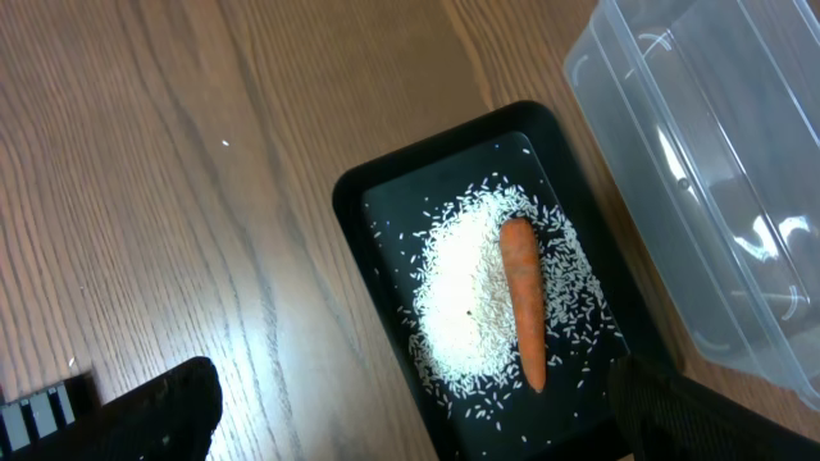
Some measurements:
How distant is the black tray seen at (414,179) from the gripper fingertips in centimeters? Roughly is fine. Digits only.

27

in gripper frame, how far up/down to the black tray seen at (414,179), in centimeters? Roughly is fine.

down: 4

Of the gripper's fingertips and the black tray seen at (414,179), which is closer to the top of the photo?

The black tray seen at (414,179).

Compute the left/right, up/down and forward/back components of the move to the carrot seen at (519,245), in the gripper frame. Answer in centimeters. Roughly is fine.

right: 8, then down: 8, then forward: 22

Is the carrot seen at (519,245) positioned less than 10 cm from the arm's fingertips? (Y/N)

N.

